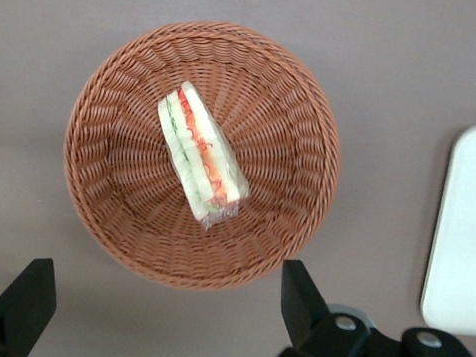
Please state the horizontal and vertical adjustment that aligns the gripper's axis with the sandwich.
1.3 centimetres right; 0.7 centimetres up
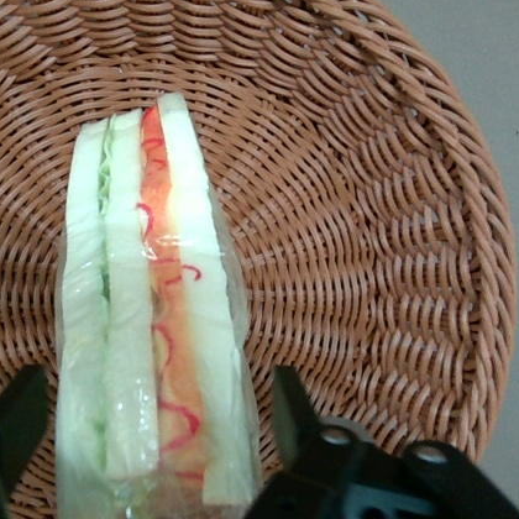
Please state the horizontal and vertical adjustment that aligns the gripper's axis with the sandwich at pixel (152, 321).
0.0 centimetres left; 3.3 centimetres up
